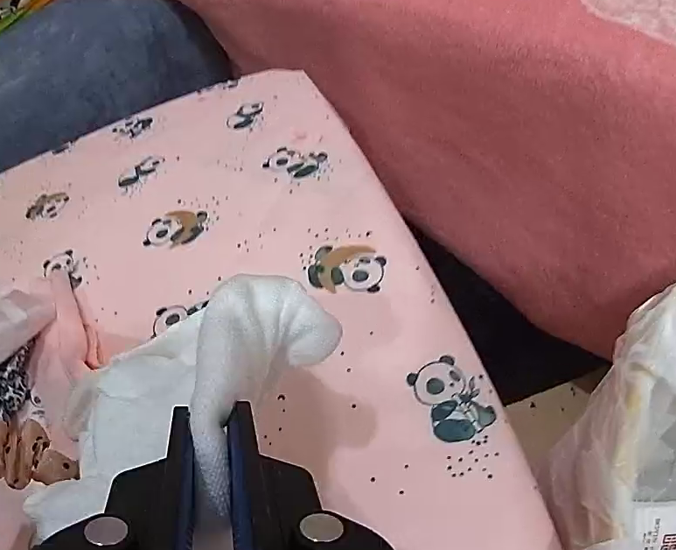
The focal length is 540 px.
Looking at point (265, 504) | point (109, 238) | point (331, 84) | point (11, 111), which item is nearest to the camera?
point (265, 504)

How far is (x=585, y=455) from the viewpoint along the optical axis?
0.167 meters

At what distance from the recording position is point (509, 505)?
163 mm

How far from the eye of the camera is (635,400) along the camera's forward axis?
16.0 cm

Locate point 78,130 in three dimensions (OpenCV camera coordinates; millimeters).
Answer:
(-304, -179, 581)

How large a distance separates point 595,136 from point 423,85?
136 millimetres

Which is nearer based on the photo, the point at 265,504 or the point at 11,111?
the point at 265,504

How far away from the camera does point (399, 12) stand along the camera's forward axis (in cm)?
34.8

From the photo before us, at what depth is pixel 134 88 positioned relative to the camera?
61.3cm

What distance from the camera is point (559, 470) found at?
184 millimetres

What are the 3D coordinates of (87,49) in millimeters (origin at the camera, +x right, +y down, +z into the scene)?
(-295, -285, 577)

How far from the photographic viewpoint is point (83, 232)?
0.296 metres

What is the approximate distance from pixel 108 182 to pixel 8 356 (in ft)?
0.477

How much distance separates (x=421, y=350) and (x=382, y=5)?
26.5 centimetres

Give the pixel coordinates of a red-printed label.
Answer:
(669, 544)

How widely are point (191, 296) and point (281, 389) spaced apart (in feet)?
0.232

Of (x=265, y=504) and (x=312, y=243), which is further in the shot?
(x=312, y=243)

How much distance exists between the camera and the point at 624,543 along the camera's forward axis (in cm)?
13.0
